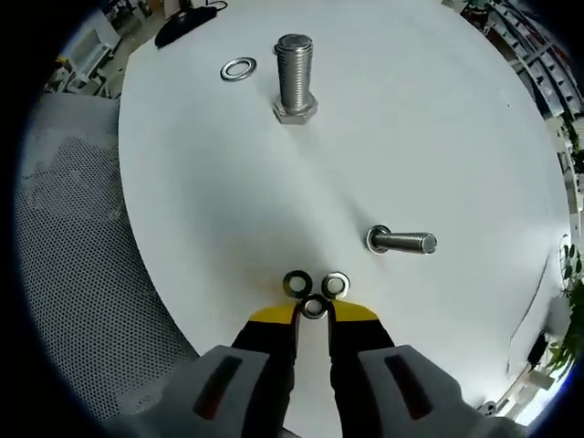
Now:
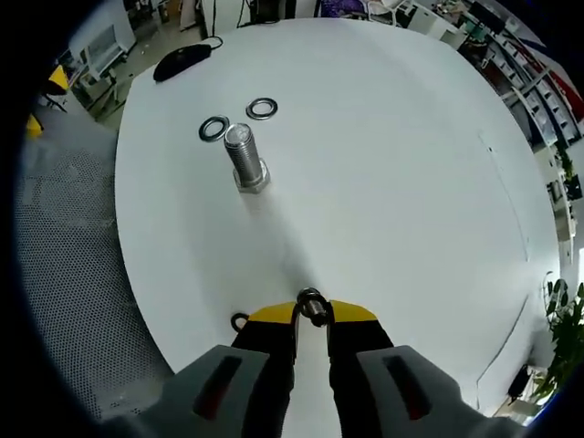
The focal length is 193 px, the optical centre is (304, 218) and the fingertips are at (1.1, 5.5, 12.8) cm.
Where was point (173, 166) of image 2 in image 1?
[191, 112]
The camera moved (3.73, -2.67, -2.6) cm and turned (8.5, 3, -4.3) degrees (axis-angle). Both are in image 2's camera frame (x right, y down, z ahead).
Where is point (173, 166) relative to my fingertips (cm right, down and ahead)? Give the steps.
Same point in image 1: (191, 112)
Lens distortion: too large to triangulate
Depth by eye ~ 16.4 cm
Right of the camera ~ -13.8 cm
Down from the camera ~ -5.5 cm
Offset = (right, down, depth) - fingertips = (-13.8, -5.5, 16.4) - (1.1, 5.5, 12.8) = (-14.9, -11.0, 3.6) cm
Between the fingers? no
